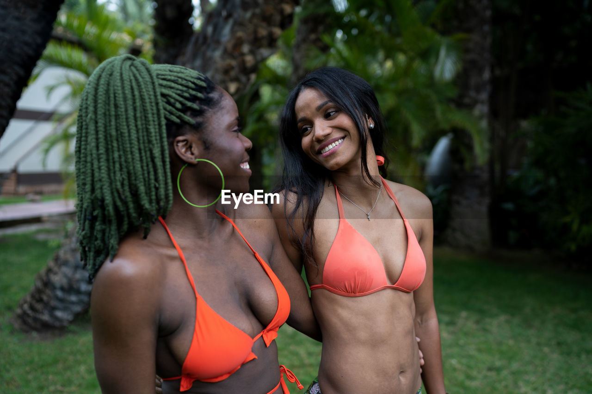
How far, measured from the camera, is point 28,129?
48.6 feet

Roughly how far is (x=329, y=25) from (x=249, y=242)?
257 inches

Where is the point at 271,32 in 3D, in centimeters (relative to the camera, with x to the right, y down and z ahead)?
(-25, -167, 438)

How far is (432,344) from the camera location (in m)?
2.08

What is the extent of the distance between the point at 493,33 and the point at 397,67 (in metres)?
5.65

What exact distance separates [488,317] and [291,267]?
14.2ft

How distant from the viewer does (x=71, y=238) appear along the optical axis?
4691 mm

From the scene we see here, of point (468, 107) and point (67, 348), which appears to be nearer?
point (67, 348)

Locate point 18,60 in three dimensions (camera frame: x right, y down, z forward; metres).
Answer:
(-1.78, -0.87, 2.77)

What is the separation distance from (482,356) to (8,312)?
5.24m

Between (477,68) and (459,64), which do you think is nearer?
(459,64)

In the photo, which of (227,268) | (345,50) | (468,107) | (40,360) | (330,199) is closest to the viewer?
(227,268)

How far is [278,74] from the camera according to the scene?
24.1 ft

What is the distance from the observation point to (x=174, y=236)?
147cm

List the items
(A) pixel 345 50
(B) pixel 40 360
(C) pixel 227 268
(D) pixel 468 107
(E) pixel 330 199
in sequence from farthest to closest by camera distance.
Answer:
1. (D) pixel 468 107
2. (A) pixel 345 50
3. (B) pixel 40 360
4. (E) pixel 330 199
5. (C) pixel 227 268

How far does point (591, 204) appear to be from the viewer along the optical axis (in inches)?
251

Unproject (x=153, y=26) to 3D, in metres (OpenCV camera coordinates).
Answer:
(-1.89, -2.27, 5.73)

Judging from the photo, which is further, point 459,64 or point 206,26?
point 459,64

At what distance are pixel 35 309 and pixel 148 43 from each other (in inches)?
217

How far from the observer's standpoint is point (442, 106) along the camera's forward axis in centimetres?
660

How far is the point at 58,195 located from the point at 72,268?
1355 cm

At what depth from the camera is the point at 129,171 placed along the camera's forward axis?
1.30 metres

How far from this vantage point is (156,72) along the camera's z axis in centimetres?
139
